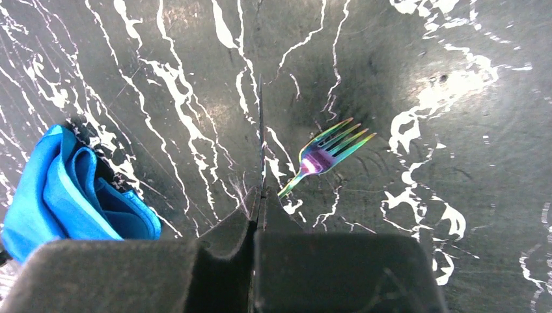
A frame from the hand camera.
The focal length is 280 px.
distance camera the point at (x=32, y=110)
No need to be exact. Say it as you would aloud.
twenty-seven centimetres
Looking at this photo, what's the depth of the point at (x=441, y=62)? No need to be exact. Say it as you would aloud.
fourteen centimetres
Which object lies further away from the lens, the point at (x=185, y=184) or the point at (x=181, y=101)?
the point at (x=185, y=184)
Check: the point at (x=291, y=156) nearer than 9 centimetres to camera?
nope
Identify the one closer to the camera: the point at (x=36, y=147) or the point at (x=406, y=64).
the point at (x=406, y=64)
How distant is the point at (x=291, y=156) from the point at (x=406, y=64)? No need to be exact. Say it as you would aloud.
nine centimetres
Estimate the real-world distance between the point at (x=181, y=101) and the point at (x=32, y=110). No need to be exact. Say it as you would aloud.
eighteen centimetres
